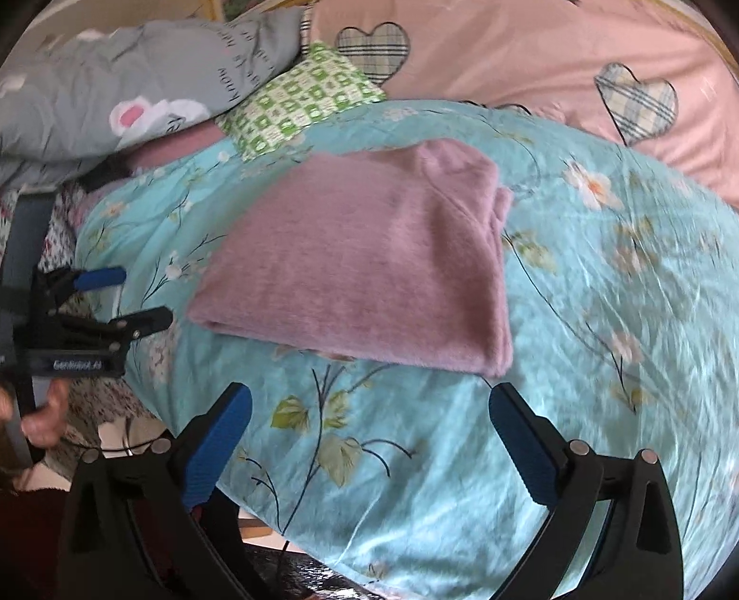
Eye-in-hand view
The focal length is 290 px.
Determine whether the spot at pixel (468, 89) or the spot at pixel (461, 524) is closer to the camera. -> Comparing how far the spot at pixel (468, 89) and the spot at pixel (461, 524) are from the camera, the nearer is the spot at pixel (461, 524).
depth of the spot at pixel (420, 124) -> The picture puts the spot at pixel (420, 124) at a depth of 47.2 centimetres.
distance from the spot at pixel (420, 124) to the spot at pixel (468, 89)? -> The straight-line distance between the spot at pixel (420, 124) and the spot at pixel (468, 89) is 16.4 centimetres.
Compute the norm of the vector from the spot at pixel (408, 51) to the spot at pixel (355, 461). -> The 3D distance between the spot at pixel (408, 51) and the spot at pixel (355, 461) comes to 72.1 centimetres.
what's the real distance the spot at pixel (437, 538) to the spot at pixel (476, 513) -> The distance of the spot at pixel (437, 538) from the spot at pixel (476, 513) is about 2.6 centimetres.
